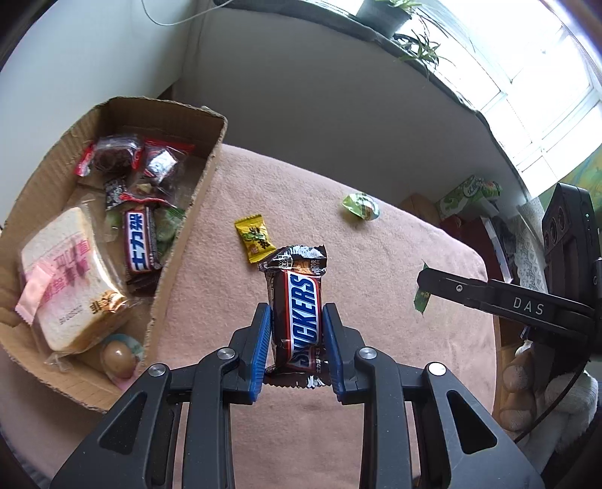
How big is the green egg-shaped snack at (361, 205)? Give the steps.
True size ~ 4.9 cm
Edge pixels: (345, 196), (379, 215)
Size in the image = sqrt((379 - 345)**2 + (215 - 196)**2) = 39 px
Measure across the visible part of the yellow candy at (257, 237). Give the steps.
True size ~ 2.6 cm
Edge pixels: (242, 243), (268, 234)
Size in the image = sqrt((268 - 242)**2 + (243 - 234)**2) = 28 px
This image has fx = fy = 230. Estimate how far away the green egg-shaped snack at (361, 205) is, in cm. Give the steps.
Distance from the camera = focal length * true size / size in the image = 230 * 4.9 / 39 = 28.9 cm
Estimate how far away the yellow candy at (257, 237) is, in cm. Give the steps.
Distance from the camera = focal length * true size / size in the image = 230 * 2.6 / 28 = 21.4 cm
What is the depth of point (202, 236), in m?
0.203
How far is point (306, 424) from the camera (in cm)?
16.4
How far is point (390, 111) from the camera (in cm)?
56.3
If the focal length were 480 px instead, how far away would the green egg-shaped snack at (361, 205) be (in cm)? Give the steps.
Distance from the camera = focal length * true size / size in the image = 480 * 4.9 / 39 = 60.3 cm
